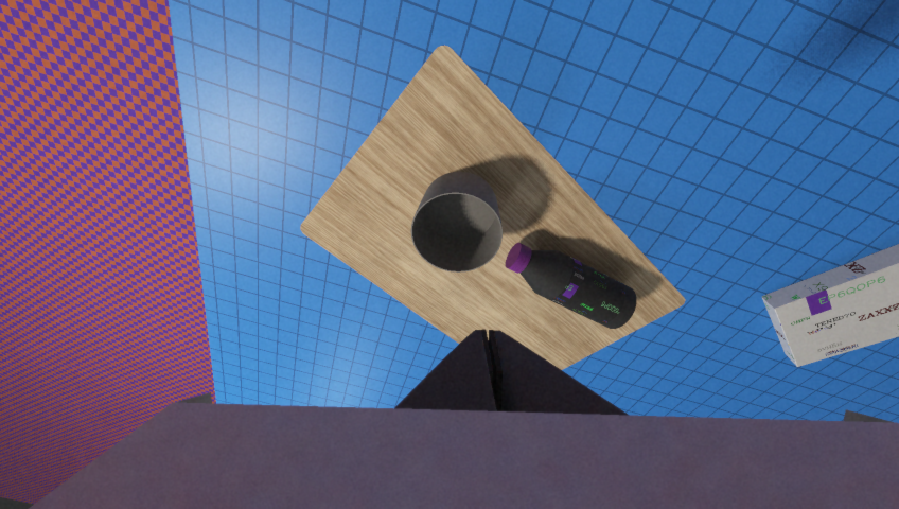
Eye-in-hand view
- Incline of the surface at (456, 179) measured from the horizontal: 87 deg
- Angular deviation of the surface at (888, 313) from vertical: 90 deg
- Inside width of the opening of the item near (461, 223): 3.2 inches
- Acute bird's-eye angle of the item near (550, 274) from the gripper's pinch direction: 28 deg
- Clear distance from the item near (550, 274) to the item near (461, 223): 1.1 inches
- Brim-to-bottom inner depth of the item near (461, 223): 2.1 inches
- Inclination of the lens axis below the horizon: 56 deg
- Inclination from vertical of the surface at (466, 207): 90 deg
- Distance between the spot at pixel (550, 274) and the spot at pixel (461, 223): 4.2 inches
